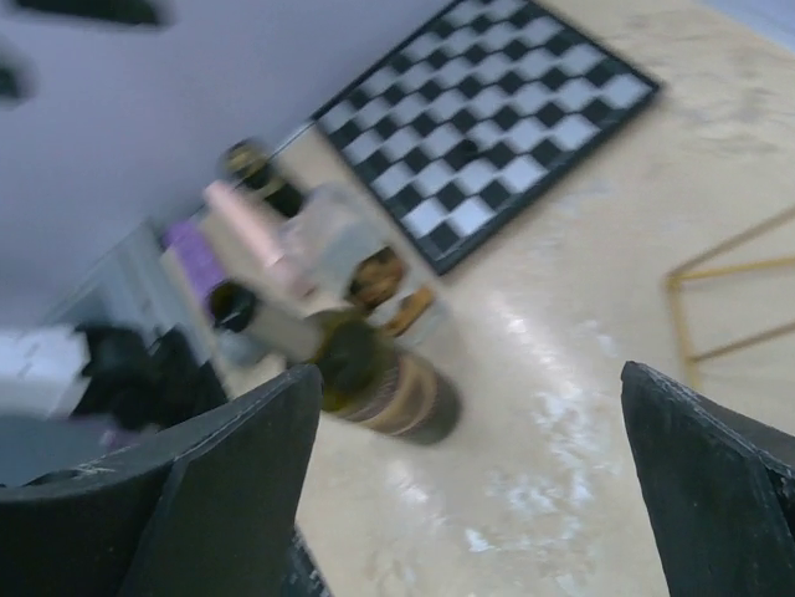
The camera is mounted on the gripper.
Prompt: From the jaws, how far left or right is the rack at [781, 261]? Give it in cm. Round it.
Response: right by 28

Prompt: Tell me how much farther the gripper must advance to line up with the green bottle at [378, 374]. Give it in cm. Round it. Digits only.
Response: 13

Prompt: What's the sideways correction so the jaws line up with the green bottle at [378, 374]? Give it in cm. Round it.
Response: left by 6

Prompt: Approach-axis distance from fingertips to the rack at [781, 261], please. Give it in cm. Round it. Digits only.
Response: 28

